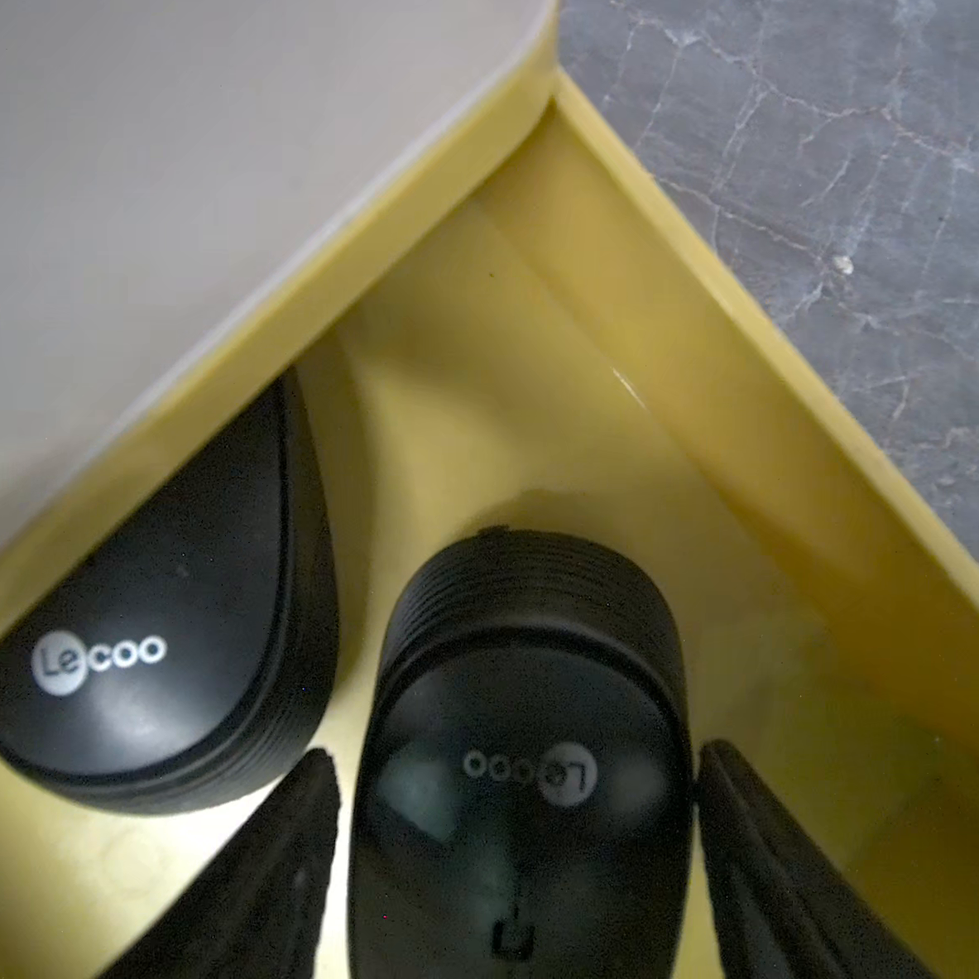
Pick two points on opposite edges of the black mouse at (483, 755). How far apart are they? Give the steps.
Physical size ≈ 5.0 cm
Endpoints: (364, 750), (692, 764)
Apparent size = √((692 − 364)² + (764 − 750)²) = 328 px
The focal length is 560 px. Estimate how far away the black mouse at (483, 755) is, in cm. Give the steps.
Depth = focal length × physical size / apparent size = 560 × 5.0 / 328 = 8.5 cm
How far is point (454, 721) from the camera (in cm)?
8.3
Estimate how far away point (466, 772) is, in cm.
8.2
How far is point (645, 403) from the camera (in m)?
0.12
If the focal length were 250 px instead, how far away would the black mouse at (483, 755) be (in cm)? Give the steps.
Depth = focal length × physical size / apparent size = 250 × 5.0 / 328 = 3.8 cm
